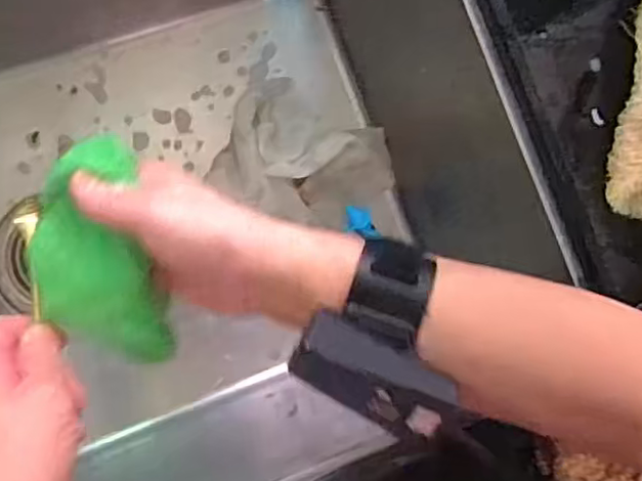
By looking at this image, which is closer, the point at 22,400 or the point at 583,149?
the point at 22,400

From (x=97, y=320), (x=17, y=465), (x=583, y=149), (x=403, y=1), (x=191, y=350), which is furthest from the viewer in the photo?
(x=191, y=350)

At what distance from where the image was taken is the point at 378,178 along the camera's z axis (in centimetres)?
60.5

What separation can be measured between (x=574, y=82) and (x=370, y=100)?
222 millimetres

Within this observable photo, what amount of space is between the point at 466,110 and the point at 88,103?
0.32 meters

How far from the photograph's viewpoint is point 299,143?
577 millimetres

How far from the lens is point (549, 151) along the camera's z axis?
0.41 metres

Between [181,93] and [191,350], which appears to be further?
[191,350]

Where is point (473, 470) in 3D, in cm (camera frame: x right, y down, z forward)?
(8.8, 13.4, 40.1)

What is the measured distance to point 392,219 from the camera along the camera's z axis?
0.61m

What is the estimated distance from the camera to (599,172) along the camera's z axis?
15.86 inches

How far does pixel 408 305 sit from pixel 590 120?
0.19 metres

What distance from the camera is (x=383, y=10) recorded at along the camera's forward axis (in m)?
0.53

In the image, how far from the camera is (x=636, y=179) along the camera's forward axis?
15.18 inches

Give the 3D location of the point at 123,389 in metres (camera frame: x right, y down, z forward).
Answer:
(-0.229, 0.172, 0.739)

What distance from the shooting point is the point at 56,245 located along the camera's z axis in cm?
33.3

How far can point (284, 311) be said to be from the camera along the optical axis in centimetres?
32.3

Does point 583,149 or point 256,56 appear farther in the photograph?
point 256,56

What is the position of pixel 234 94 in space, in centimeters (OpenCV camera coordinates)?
(-8.0, -13.5, 58.3)

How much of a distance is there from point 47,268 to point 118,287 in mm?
39

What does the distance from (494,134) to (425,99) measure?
9.0 cm

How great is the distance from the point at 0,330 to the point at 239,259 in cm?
13.3

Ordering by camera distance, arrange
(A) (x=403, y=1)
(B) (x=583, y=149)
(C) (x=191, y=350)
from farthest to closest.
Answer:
(C) (x=191, y=350), (A) (x=403, y=1), (B) (x=583, y=149)
